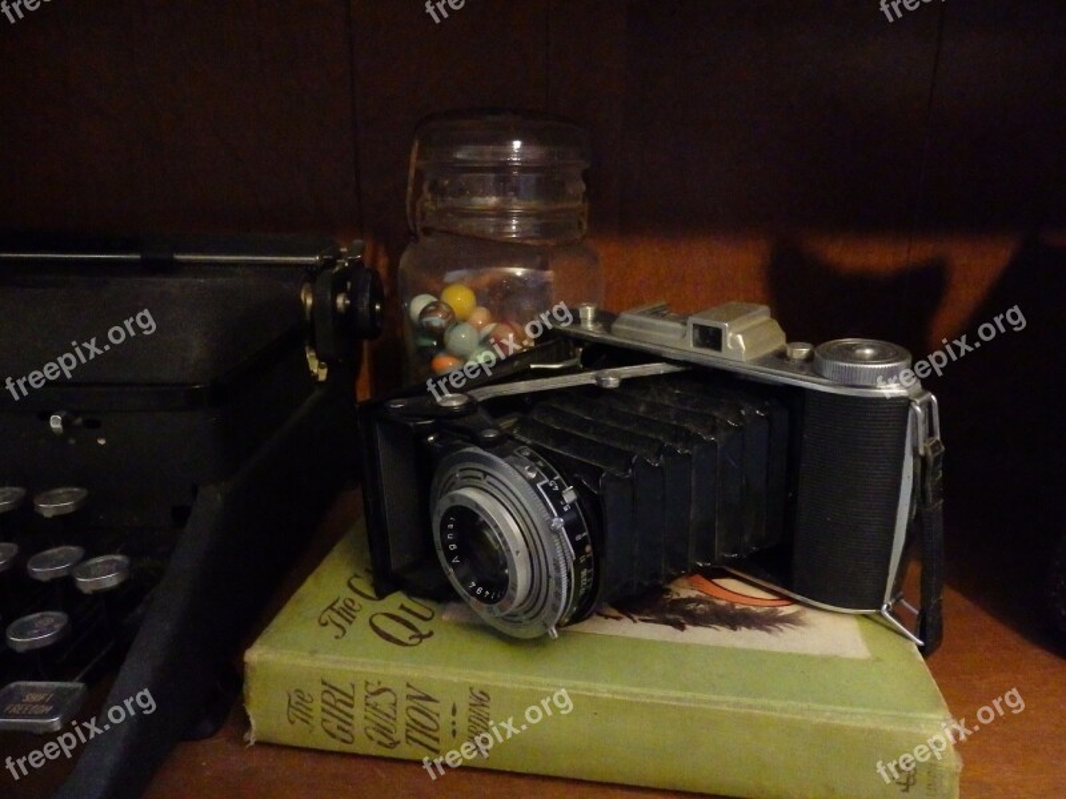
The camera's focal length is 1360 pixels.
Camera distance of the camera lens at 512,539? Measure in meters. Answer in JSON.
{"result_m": 0.352}
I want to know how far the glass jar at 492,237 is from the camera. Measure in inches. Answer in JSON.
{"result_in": 21.2}
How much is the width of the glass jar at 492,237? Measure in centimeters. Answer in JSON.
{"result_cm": 7.4}
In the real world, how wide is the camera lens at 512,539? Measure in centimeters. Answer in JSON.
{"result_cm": 5.2}
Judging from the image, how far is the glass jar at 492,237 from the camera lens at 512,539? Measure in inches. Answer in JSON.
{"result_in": 8.3}
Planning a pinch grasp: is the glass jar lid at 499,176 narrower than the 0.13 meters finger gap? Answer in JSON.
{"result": true}
